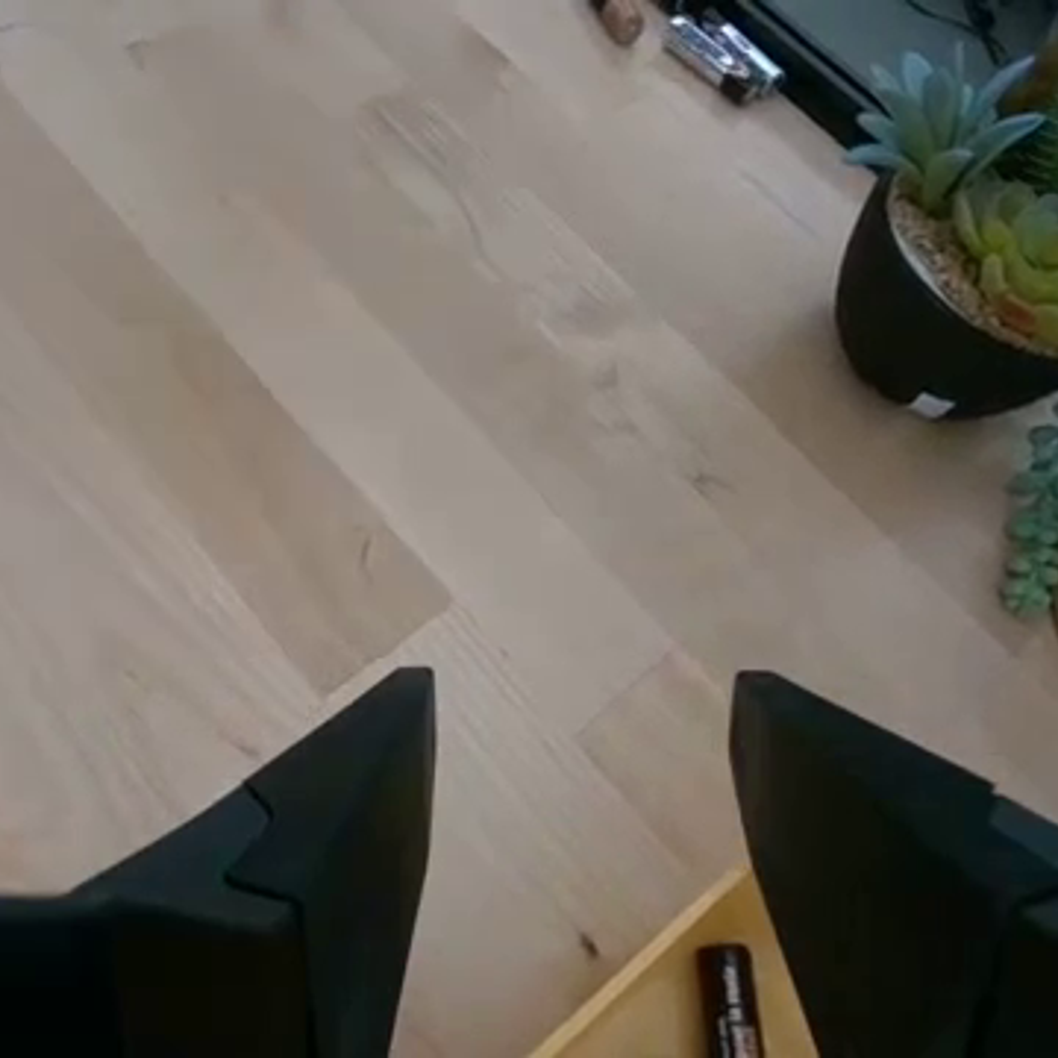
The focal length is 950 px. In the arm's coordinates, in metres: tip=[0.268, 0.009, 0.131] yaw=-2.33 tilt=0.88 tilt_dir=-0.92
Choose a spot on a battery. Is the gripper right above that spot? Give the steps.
Battery: at (724, 968)
Going straight down, the gripper lands at: (429, 888)
Gap right in the image ~ 0.071 m
Gap up in the image ~ -0.018 m
Image right, in the arm's axes = (cos(yaw), sin(yaw)) = (cos(-2.33), sin(-2.33)) = (-0.688, -0.725)
Image up, in the arm's axes = (-sin(yaw), cos(yaw)) = (0.725, -0.688)
Move = gap right * image right + gap up * image up = 0.071 * (-0.688, -0.725) + (-0.018) * (0.725, -0.688) = (-0.062, -0.039) m
Target = tip + move = (0.268, 0.009) + (-0.062, -0.039) = (0.206, -0.030) m
Length of the move = sqrt((-0.062)**2 + (-0.039)**2) = 0.073 m
Lined up (within 0.02 m)? 0.073 >= 0.02, so no
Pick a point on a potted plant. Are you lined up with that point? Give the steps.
Potted plant: at (1053, 163)
Going straight down, the gripper lands at: (429, 888)
Gap right in the image ~ 0.189 m
Gap up in the image ~ 0.221 m
Image right, in the arm's axes = (cos(yaw), sin(yaw)) = (cos(-2.33), sin(-2.33)) = (-0.688, -0.725)
Image up, in the arm's axes = (-sin(yaw), cos(yaw)) = (0.725, -0.688)
Move = gap right * image right + gap up * image up = 0.189 * (-0.688, -0.725) + 0.221 * (0.725, -0.688) = (0.030, -0.289) m
Target = tip + move = (0.268, 0.009) + (0.030, -0.289) = (0.298, -0.280) m
Length of the move = sqrt(0.030**2 + (-0.289)**2) = 0.291 m
Lined up (within 0.02 m)? 0.291 >= 0.02, so no
